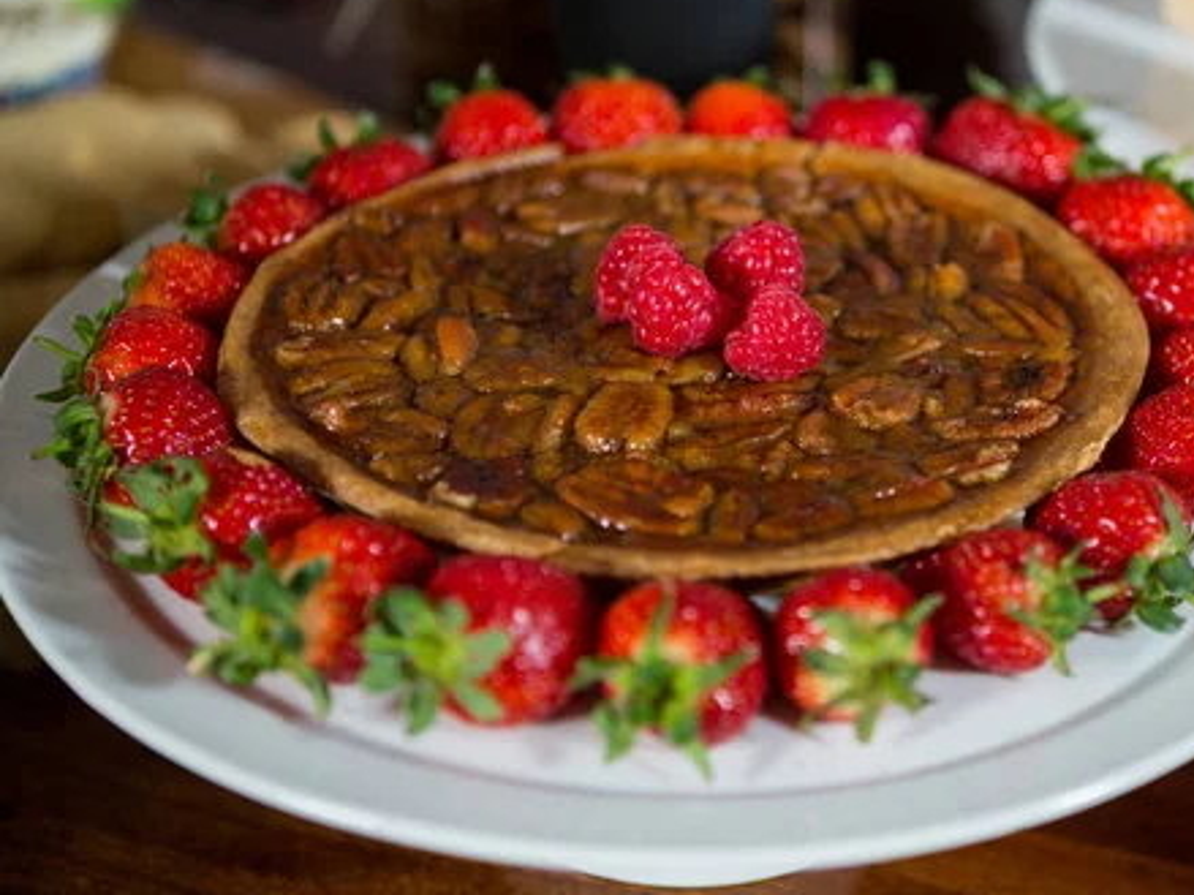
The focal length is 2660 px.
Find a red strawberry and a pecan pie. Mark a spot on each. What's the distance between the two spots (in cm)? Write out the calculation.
Red strawberry: pixel (305, 602), depth ≈ 60.0 cm
Pecan pie: pixel (686, 450), depth ≈ 66.3 cm
Offset across the image ≈ 8.9 cm
Depth offset = 66.3 − 60.0 = 6.3 cm
Total distance = √(offset across the image² + depth offset²) = √(8.9² + 6.3²) = 10.9 cm
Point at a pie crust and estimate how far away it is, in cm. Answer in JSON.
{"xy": [694, 537], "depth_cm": 63.1}
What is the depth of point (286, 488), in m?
0.631
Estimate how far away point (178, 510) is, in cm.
60.8
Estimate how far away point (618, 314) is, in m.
0.703
